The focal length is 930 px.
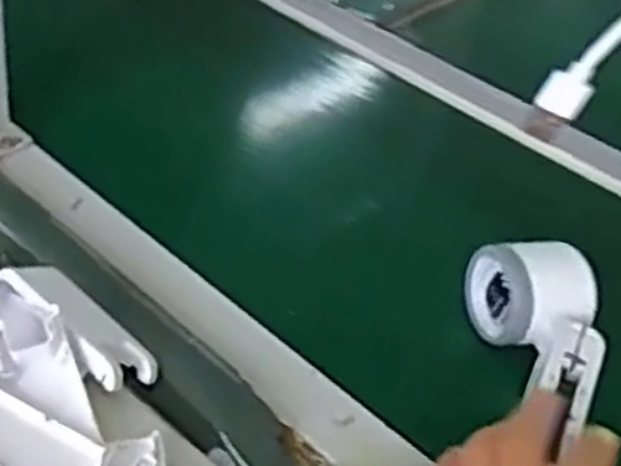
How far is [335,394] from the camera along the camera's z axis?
52.4 cm

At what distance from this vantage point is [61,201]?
1.974 feet

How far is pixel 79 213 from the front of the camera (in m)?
0.60

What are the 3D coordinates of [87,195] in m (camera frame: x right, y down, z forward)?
(-0.153, -0.026, 0.619)

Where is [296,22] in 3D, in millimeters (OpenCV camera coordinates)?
(-15, -192, 848)

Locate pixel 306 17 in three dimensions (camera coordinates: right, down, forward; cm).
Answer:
(-0.6, -19.9, 85.5)

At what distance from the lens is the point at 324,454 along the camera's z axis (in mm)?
499

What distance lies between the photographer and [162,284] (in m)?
0.58

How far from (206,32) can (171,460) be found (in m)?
0.43

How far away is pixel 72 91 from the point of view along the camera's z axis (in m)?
0.67

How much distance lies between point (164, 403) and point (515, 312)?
0.670 ft

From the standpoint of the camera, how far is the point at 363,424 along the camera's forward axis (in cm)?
50.8

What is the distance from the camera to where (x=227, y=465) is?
47.4cm

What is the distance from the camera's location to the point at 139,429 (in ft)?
1.54
